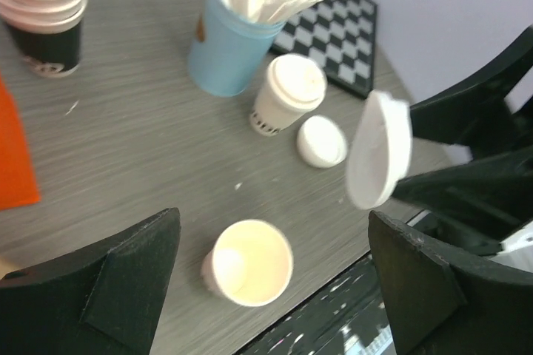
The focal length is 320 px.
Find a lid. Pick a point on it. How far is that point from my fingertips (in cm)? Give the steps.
Where the fingertips would meet: pixel (273, 218), depth: about 14.9 cm
Lid: pixel (377, 164), depth: about 21.2 cm
Ahead = object depth - fingertip depth = 21.2 - 14.9 = 6.3 cm
Right of the fingertips: about 6.8 cm
Down from the fingertips: about -2.8 cm
Distance = sqrt(ahead^2 + right^2 + down^2) = sqrt(6.3^2 + 6.8^2 + (-2.8)^2) = 9.7 cm
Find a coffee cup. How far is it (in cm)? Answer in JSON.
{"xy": [42, 21], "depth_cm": 32.3}
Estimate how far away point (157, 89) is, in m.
0.47
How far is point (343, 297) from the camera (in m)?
0.49
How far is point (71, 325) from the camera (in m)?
0.07
